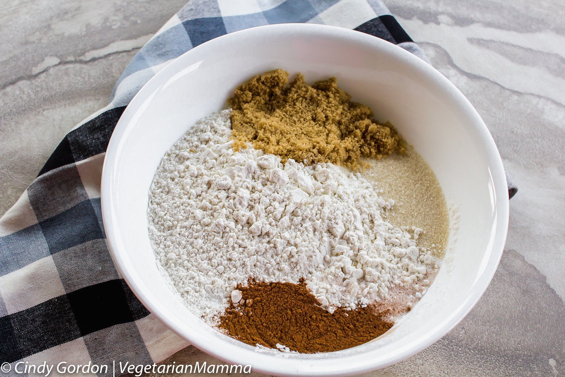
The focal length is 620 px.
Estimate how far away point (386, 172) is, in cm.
41.2
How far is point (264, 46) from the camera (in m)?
0.414
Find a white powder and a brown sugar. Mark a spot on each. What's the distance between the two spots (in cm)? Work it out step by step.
White powder: pixel (274, 225), depth ~ 36.9 cm
Brown sugar: pixel (307, 121), depth ~ 41.5 cm
Gap in the image plane ~ 7.0 cm
Depth gap = 41.5 - 36.9 = 4.6 cm
Straight-line distance = sqrt(gap in the image plane**2 + depth gap**2) = sqrt(7.0**2 + 4.6**2) = 8.4 cm
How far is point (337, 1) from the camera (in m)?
0.484
